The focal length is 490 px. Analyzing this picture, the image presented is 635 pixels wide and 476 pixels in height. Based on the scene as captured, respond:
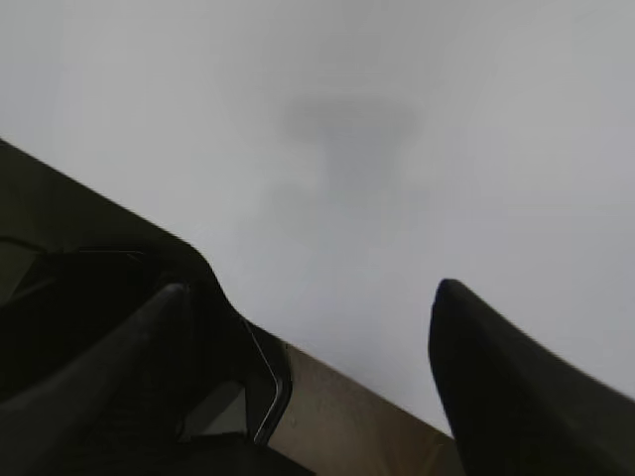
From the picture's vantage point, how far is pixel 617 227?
0.313 meters

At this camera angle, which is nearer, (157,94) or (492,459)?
(492,459)

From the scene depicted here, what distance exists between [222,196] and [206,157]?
0.029 metres

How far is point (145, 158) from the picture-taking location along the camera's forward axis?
323 mm

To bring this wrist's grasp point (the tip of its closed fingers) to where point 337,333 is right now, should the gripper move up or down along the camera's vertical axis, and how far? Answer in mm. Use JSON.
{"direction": "down", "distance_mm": 46}

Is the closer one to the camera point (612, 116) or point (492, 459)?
point (492, 459)

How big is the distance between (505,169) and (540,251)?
0.187 ft

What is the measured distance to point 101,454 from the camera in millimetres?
69

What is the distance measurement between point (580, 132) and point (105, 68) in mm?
320

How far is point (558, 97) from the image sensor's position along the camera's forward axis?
0.327 m

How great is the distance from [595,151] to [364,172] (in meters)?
0.152

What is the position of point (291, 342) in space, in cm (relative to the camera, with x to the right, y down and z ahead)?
(-1.8, 7.7, 30.4)

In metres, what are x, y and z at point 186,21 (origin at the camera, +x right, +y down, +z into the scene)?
(-0.092, -0.136, 0.336)

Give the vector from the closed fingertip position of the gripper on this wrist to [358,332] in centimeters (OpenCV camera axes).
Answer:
(2.5, 4.5, 18.3)

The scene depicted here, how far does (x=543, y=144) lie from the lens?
1.055 feet

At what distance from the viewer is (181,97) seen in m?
0.328

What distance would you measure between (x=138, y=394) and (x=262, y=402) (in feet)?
1.381

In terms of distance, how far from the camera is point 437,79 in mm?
329

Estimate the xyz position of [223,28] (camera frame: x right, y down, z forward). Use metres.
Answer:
(-0.066, -0.131, 0.335)

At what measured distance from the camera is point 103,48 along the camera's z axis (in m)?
0.334

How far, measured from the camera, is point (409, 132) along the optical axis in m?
0.323

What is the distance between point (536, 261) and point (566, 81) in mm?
123

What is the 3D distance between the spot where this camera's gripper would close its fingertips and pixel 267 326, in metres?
0.191

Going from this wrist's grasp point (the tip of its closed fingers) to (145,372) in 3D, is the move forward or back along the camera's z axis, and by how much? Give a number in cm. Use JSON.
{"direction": "back", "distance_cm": 3.3}
